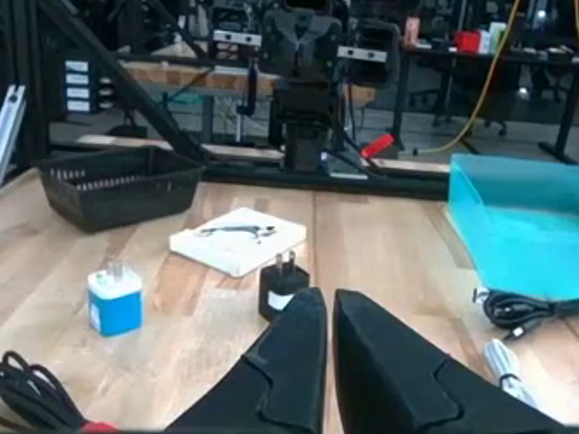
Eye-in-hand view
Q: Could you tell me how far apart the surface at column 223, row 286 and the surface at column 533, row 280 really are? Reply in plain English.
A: Looks like 27.7 cm.
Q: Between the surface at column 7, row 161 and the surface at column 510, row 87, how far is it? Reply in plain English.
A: I get 402.7 cm.
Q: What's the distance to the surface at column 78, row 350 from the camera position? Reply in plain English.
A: 38.6 cm.
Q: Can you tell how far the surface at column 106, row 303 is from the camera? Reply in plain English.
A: It's roughly 39.3 cm from the lens.
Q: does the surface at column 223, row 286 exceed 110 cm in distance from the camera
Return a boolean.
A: false
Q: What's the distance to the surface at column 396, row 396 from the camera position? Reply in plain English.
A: About 7.0 cm from the camera.
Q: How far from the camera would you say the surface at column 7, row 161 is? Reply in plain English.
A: Somewhere near 68.5 cm.
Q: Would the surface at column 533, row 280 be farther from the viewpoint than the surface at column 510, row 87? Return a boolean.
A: false
